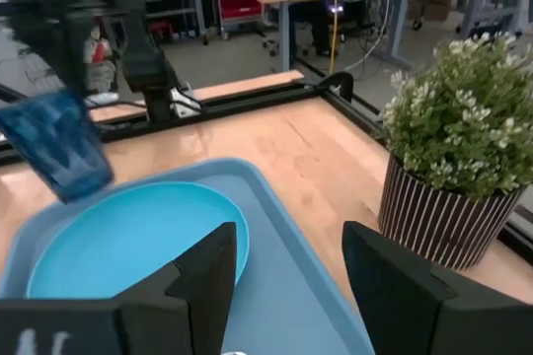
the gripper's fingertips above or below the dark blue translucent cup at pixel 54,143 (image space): below
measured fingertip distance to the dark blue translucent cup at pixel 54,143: 13.2 inches
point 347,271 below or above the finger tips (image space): below
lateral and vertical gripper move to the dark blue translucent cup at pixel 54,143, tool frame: left 9.2 inches, down 1.2 inches
